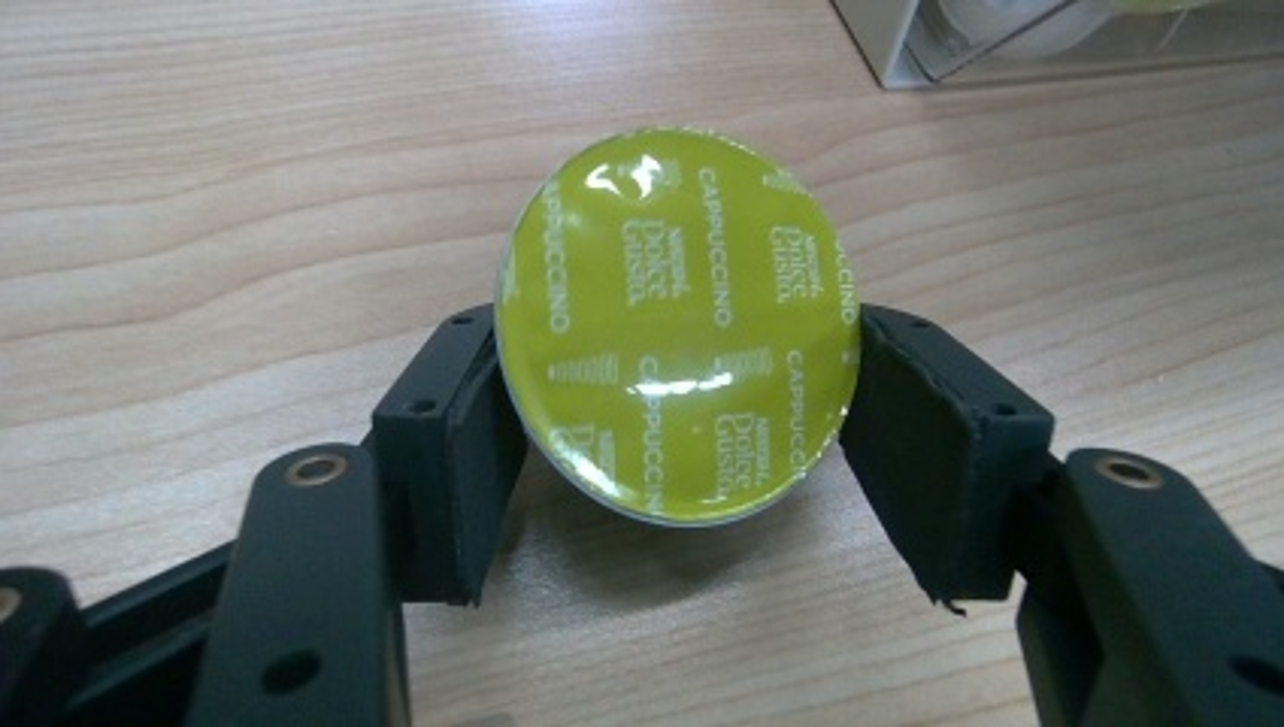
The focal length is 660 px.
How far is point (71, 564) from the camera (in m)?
0.10
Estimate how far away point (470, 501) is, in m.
0.07
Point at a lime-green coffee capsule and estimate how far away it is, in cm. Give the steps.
Pixel: (679, 307)
Endpoints: (678, 131), (678, 525)
Size in pixels = 525 − 131 = 394 px
True size ≈ 4.8 cm
Distance from the camera = focal length × true size / size in pixels = 660 × 4.8 / 394 = 8.0 cm
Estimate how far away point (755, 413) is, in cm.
8.1
